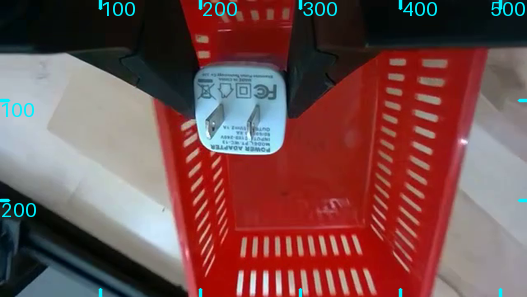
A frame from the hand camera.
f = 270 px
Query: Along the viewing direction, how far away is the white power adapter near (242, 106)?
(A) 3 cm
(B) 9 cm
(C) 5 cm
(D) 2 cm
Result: (B) 9 cm
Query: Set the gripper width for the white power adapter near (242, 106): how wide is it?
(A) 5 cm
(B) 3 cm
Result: (B) 3 cm
